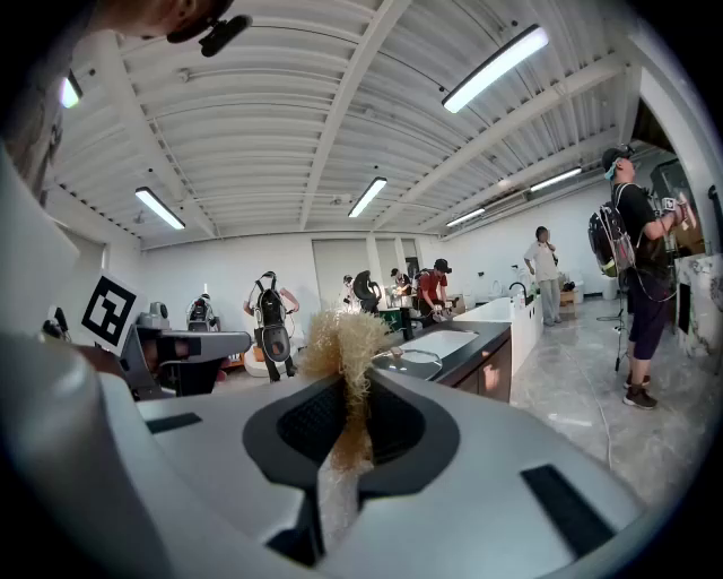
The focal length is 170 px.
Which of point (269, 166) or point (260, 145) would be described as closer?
point (260, 145)

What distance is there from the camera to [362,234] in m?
4.425

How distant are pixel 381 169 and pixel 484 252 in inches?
141.25

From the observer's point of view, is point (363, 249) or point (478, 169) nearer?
point (478, 169)

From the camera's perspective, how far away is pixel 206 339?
12.6 cm

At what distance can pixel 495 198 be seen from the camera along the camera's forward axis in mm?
3067

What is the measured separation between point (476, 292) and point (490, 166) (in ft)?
10.889

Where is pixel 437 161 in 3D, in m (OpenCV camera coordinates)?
(1.181, -1.902, 2.173)

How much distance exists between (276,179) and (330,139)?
1.111 metres

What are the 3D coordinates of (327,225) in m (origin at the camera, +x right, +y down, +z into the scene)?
(-0.821, -1.407, 3.935)

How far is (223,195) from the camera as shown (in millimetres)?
2030

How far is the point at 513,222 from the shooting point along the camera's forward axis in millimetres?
3139

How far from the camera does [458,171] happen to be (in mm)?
2399

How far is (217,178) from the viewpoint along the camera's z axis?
1673 mm

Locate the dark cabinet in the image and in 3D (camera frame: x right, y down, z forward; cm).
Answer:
(480, 340), at (52.1, 24.8, 63.7)

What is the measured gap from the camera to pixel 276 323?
1.992 metres

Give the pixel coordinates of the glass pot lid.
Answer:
(415, 361)

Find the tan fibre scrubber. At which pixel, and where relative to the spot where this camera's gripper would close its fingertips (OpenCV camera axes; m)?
(341,345), offset (-0.005, -0.017, -0.009)

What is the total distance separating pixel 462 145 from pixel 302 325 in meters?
4.242

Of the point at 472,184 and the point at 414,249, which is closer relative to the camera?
the point at 472,184
